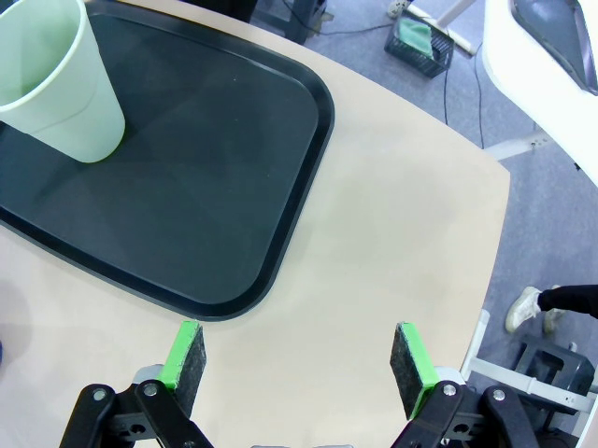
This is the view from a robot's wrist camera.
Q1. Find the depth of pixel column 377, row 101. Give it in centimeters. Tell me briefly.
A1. Roughly 35.1 cm.

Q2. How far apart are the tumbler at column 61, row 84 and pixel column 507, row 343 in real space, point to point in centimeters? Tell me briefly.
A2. 188.0 cm

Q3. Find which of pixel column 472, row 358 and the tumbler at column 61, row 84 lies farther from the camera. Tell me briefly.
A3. It's pixel column 472, row 358.

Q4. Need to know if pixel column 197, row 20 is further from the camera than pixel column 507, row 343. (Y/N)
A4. N.

